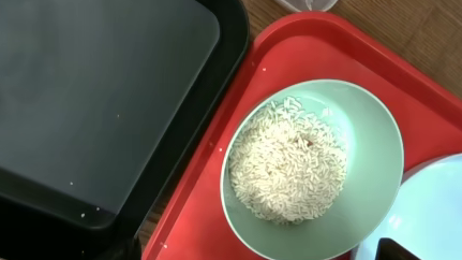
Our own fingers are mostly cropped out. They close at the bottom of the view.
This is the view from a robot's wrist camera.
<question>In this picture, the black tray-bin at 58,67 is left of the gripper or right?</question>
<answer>Left</answer>
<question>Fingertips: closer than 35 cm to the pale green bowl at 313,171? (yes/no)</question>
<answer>Yes</answer>
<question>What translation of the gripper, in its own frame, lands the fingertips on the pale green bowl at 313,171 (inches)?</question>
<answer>Right by 1.5 in; down by 2.3 in; forward by 5.4 in</answer>
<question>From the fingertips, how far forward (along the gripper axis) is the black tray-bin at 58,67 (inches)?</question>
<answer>Around 5.0 in</answer>
